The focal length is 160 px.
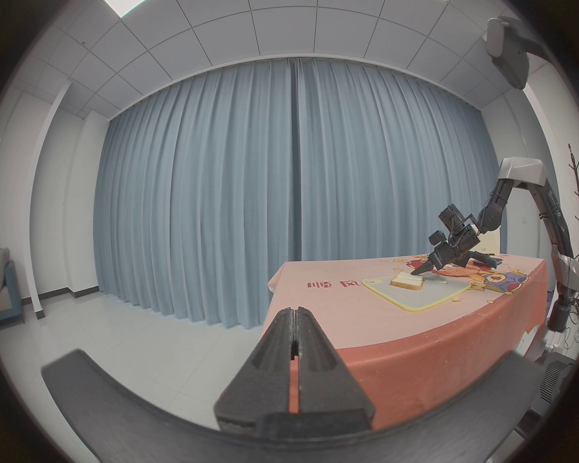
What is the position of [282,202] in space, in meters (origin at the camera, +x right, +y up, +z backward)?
(-0.051, 0.222, -1.198)

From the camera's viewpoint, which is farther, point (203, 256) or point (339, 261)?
point (203, 256)

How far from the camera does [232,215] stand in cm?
127.2

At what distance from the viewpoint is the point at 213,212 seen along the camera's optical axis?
1264mm

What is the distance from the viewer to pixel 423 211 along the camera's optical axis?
3.787 ft

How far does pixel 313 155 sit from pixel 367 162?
0.471 m

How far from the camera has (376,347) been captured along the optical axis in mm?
150

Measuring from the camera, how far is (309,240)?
1.184 m

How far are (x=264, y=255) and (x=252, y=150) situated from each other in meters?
0.890

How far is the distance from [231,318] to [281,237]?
0.902 meters

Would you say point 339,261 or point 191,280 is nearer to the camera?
point 339,261

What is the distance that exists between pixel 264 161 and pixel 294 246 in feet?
2.386

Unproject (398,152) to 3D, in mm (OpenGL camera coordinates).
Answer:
(1007, 718, -1161)

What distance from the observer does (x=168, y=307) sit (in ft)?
4.254

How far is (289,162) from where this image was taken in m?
1.178

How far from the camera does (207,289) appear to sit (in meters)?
1.265

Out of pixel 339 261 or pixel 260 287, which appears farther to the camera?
pixel 260 287

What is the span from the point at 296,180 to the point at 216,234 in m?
0.790

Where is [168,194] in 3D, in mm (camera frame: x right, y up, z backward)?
(-1172, 352, -1254)

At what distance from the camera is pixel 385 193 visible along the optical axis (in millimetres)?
1175

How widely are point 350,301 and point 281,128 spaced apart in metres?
1.397
